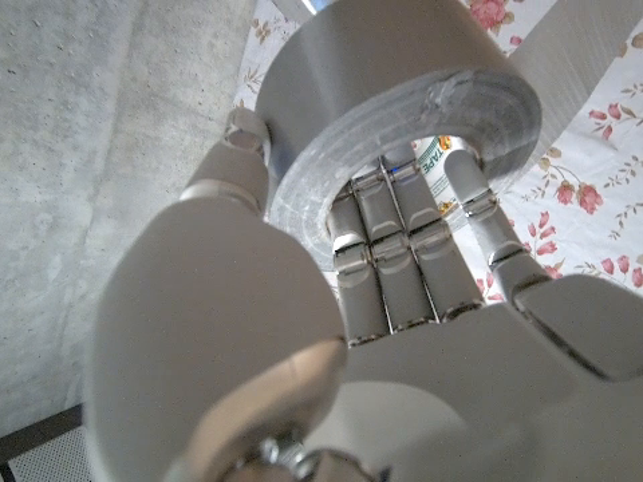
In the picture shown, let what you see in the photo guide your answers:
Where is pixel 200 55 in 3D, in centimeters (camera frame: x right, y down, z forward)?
(-32.5, -46.6, 88.3)

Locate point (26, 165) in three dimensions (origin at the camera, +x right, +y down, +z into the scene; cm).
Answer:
(-65.0, -15.2, 75.1)

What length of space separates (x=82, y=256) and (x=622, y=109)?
1.25 meters

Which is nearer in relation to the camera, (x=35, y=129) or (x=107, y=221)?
(x=35, y=129)

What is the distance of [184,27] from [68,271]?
695mm

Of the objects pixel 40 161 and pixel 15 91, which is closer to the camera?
pixel 15 91

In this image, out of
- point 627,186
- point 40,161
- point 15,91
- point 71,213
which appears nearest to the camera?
point 627,186

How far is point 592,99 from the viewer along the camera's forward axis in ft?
1.32

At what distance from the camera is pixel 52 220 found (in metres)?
0.84

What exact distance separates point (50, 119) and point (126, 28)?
251 millimetres

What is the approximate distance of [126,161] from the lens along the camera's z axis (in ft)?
2.92

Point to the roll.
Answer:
(367, 93)

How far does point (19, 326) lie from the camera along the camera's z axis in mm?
913

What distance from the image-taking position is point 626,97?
38.0cm

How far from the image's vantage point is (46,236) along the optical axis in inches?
33.41

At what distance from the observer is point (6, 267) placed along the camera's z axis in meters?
0.82

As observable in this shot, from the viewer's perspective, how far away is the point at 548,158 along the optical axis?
1.408 ft

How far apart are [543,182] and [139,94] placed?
0.93m
